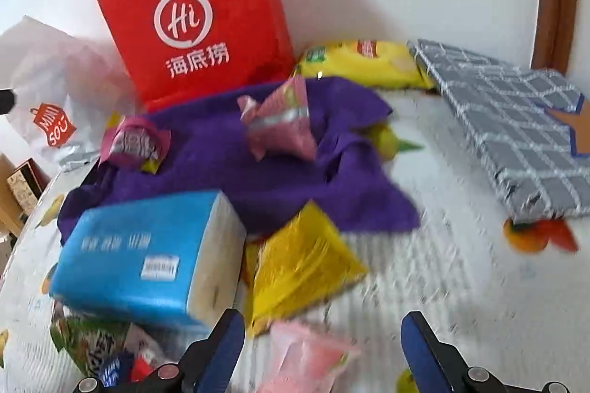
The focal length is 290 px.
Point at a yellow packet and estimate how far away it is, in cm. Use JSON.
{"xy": [302, 263], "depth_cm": 15.6}
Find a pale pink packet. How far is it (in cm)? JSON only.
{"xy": [297, 384], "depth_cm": 13.9}
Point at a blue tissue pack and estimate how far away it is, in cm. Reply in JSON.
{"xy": [145, 249], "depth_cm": 15.5}
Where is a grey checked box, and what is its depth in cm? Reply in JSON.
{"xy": [534, 126], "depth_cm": 24.6}
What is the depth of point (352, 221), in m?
0.210
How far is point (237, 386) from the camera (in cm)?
15.9
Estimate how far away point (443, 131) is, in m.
0.279
